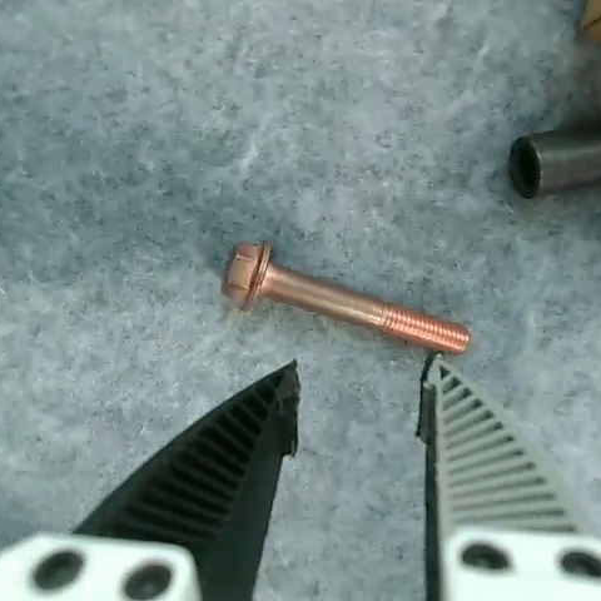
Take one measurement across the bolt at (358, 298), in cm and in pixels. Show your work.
Physical size ≈ 6.5 cm
Edges: (227, 268), (439, 318)
Size in the image = sqrt((439 - 227)^2 + (318 - 268)^2) = 218 px
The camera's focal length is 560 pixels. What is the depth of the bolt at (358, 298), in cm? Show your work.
Depth = focal length * physical size / size in the image = 560 * 6.5 / 218 = 16.7 cm
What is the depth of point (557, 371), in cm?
18.1
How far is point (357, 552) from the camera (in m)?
0.180
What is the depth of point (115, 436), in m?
0.168
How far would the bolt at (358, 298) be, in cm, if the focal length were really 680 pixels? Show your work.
Depth = focal length * physical size / size in the image = 680 * 6.5 / 218 = 20.3 cm
